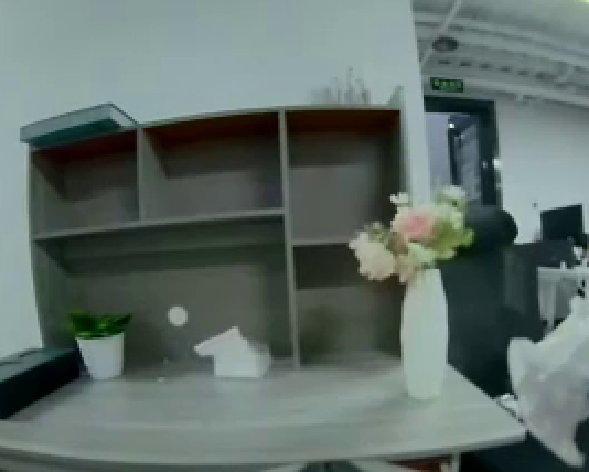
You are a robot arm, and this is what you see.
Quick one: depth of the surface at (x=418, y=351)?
around 0.468 m
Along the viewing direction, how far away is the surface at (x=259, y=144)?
around 0.790 m
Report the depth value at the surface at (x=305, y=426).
around 0.413 m
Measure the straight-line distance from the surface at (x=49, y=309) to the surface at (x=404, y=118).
around 0.922 m
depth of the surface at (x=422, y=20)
around 2.102 m
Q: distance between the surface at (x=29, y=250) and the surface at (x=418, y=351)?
around 0.852 m
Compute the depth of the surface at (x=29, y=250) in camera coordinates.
around 0.677 m
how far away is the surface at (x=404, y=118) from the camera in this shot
around 0.674 m
